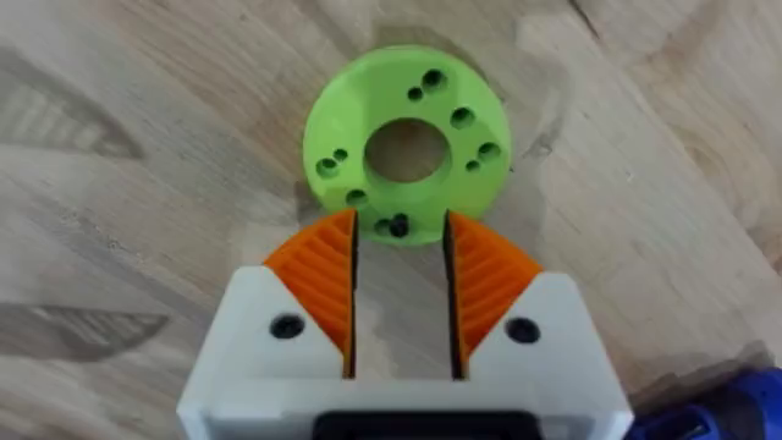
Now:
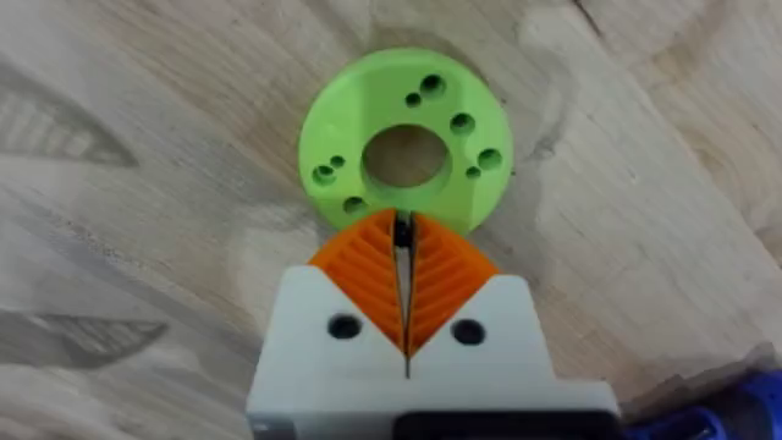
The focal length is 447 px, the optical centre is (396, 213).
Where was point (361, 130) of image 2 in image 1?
[363, 124]
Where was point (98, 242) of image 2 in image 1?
[102, 234]
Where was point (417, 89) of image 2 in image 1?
[419, 84]
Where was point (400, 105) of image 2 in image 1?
[402, 100]
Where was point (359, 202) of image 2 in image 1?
[361, 195]
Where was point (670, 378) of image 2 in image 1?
[664, 376]
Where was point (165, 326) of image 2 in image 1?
[167, 319]
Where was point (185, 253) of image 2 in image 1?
[188, 246]
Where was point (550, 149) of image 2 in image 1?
[547, 146]
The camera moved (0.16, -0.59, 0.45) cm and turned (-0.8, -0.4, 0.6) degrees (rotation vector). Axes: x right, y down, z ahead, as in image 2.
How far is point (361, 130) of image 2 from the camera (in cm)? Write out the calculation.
Match in image 1: (363, 124)
Lens distortion: small
With the camera's turn undone = (363, 124) rotated by (0.8, 0.4, -0.6) degrees = (365, 118)
Shift in y = 118 - 130 = -12 px
Pixels from centre = 118 - 213 = -95 px
Depth = (focal length * move down - pixels from centre * move ahead) / shift = (447 * (-0.59) - (-95) * 0.45) / (-12) = (-263.73 - (-42.75)) / (-12) = -220.98 / (-12) = 18.4 cm
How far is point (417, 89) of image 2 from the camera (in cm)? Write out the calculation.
Match in image 1: (419, 84)
Lens distortion: small
With the camera's turn undone = (419, 84) rotated by (0.8, 0.4, -0.6) degrees = (421, 77)
Shift in y = 77 - 89 = -12 px
Pixels from centre = 77 - 213 = -136 px
Depth = (focal length * move down - pixels from centre * move ahead) / shift = (447 * (-0.59) - (-136) * 0.45) / (-12) = (-263.73 - (-61.2)) / (-12) = -202.53 / (-12) = 16.9 cm
